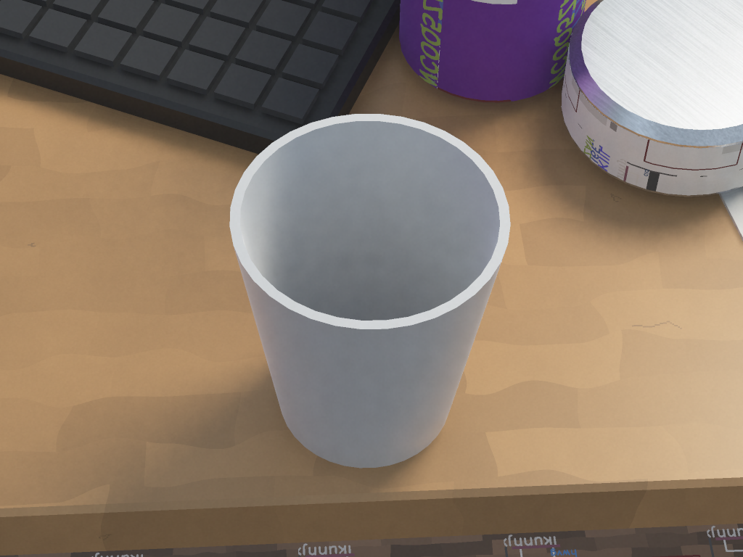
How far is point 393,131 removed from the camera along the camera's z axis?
52.4 centimetres

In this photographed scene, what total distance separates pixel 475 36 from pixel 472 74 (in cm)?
1.9

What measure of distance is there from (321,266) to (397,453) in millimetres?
65

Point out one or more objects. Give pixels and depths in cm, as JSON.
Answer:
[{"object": "cup", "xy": [368, 257], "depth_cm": 56.2}]

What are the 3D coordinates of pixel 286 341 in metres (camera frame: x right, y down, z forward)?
(-0.025, 0.018, 0.499)

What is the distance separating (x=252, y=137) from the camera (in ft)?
2.061

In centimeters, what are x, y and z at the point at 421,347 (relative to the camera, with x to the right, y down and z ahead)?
(1.4, 2.0, 49.0)

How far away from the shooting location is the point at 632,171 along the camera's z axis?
0.617 meters

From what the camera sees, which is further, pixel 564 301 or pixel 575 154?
pixel 575 154

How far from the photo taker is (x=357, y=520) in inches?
21.99

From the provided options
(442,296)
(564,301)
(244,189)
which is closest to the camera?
(244,189)

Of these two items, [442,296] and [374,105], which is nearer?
[442,296]

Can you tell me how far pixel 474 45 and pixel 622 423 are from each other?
0.151 m

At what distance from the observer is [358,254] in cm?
56.1

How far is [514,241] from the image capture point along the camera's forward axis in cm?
61.3

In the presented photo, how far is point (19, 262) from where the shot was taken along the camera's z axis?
1.981 feet

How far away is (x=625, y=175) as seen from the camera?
24.43 inches

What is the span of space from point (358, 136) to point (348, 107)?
0.119m
